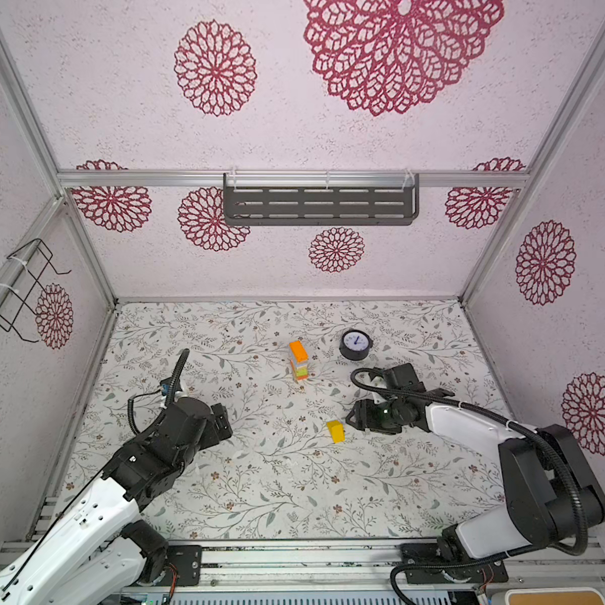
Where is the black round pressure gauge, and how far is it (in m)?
(356, 344), 1.093 m
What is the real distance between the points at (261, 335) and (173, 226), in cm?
40.4
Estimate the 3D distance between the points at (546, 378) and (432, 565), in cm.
53.7
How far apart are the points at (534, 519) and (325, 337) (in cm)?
73.2
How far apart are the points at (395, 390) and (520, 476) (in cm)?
31.7
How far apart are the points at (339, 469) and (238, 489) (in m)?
0.241
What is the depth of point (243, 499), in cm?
84.4
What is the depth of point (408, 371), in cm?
75.4
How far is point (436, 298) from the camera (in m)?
1.262
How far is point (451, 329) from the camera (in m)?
1.162
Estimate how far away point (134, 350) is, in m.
1.115
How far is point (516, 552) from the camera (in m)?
0.564
